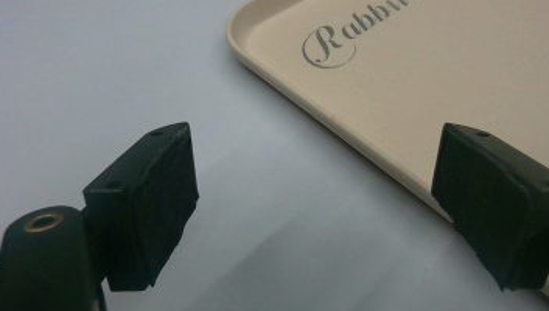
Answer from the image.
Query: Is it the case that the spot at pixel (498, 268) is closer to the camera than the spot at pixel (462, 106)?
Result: Yes
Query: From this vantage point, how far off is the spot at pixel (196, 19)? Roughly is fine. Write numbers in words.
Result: Twenty-two centimetres
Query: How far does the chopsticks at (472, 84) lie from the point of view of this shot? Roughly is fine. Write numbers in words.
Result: Not visible
